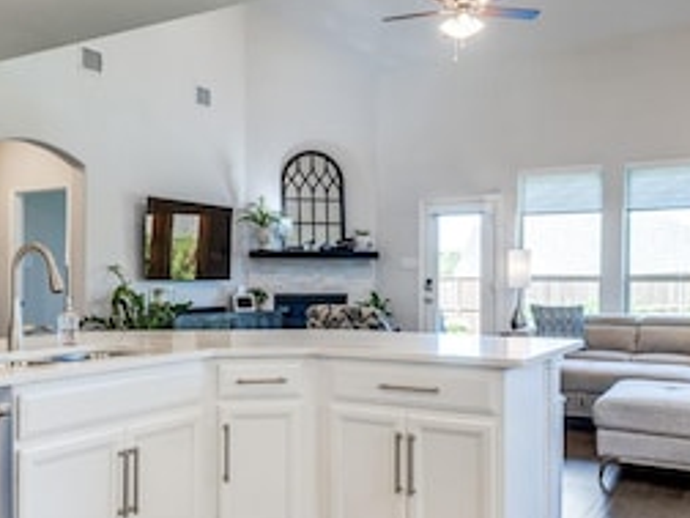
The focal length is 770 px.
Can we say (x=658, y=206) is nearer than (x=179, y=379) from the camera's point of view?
No

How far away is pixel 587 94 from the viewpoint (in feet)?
28.0

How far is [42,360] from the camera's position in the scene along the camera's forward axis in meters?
2.40

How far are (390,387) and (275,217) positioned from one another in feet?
19.5

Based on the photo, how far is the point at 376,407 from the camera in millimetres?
2827

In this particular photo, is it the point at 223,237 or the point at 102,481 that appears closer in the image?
the point at 102,481

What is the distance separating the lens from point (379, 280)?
31.1 ft

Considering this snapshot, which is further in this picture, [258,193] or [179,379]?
[258,193]

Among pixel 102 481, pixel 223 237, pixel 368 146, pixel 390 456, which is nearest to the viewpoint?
pixel 102 481

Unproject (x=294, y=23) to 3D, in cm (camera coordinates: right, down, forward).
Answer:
(-64, -265, 882)

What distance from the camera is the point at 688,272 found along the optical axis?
8.10 metres

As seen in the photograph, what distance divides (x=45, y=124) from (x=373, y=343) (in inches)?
159

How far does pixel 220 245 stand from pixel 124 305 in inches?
60.6

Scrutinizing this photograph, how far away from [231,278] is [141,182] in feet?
5.41

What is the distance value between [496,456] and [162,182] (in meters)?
5.31

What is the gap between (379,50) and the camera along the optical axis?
934cm

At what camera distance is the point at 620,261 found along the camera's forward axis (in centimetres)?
831

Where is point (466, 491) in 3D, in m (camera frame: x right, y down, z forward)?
(0.40, 0.80, 2.69)

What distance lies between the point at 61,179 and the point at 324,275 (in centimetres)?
334

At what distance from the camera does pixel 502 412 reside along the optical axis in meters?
2.65

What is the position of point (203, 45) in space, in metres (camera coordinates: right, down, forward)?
(-1.49, -2.17, 7.81)

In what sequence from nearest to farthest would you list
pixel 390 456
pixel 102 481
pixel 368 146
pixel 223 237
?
1. pixel 102 481
2. pixel 390 456
3. pixel 223 237
4. pixel 368 146

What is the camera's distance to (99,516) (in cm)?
229
